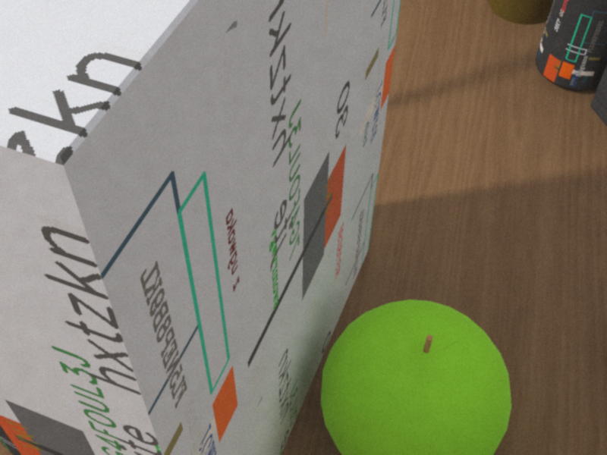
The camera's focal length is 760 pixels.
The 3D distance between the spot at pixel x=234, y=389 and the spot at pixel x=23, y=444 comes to 7 cm.
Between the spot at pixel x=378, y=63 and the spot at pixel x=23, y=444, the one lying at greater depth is the spot at pixel x=378, y=63.
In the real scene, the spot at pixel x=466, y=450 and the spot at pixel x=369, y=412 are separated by 4 cm, point to point.
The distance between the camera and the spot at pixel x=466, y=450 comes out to 30 cm.
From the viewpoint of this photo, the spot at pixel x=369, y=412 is 30 cm away.
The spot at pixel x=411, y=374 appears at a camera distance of 30 cm.
